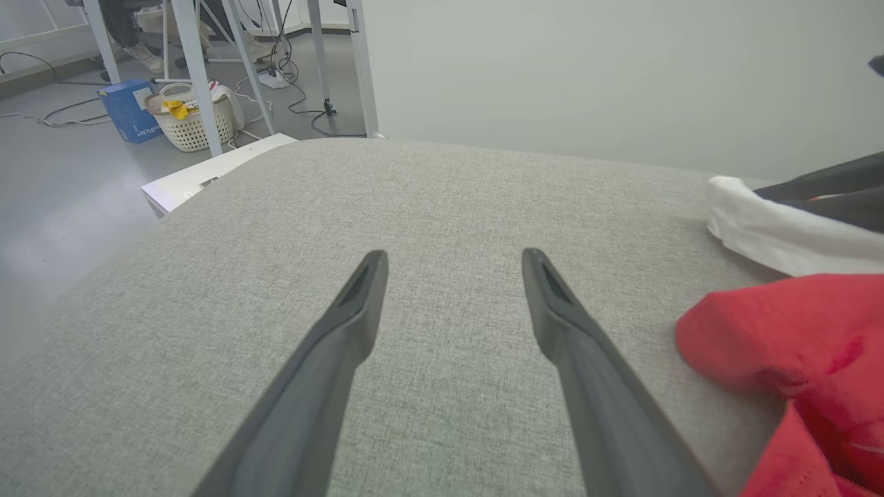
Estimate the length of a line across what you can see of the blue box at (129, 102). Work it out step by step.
True size ≈ 19.3 cm
Endpoints: (122, 82), (142, 141)
Apparent size = √((142 − 122)² + (141 − 82)²) = 62 px
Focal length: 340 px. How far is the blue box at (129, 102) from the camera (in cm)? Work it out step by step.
Distance from the camera = focal length × true size / apparent size = 340 × 19.3 / 62 = 105.8 cm
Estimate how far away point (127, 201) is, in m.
0.877
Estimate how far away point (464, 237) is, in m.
0.221
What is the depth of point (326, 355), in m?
0.072
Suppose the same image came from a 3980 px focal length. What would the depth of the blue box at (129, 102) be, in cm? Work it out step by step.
Distance from the camera = focal length × true size / apparent size = 3980 × 19.3 / 62 = 1238.9 cm
